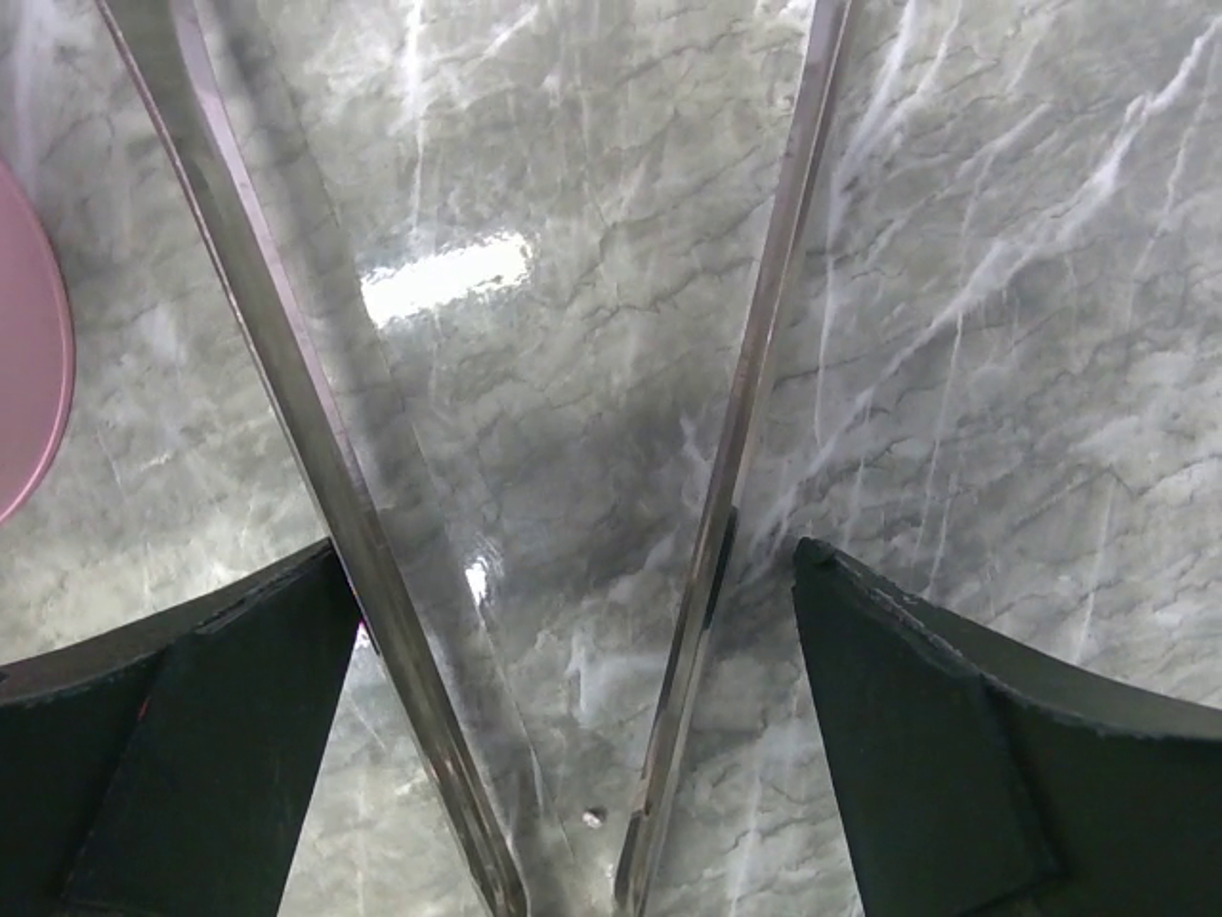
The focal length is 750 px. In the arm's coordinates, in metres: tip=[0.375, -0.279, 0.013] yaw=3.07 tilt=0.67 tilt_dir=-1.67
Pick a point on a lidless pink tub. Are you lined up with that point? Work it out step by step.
Lidless pink tub: pixel (35, 319)
Where the gripper would land if it went straight down: (579, 546)
Gap right in the picture ~ -0.102 m
Gap up in the picture ~ 0.045 m
Picture right, in the arm's axes = (cos(yaw), sin(yaw)) = (cos(3.07), sin(3.07)) = (-0.997, 0.072)
Picture up, in the arm's axes = (-sin(yaw), cos(yaw)) = (-0.072, -0.997)
Move = gap right * picture right + gap up * picture up = -0.102 * (-0.997, 0.072) + 0.045 * (-0.072, -0.997) = (0.098, -0.052) m
New position = tip + move = (0.375, -0.279) + (0.098, -0.052) = (0.473, -0.331) m
Distance to move = sqrt(0.098**2 + (-0.052)**2) = 0.111 m
Lined up (within 0.02 m)? 0.111 >= 0.02, so no
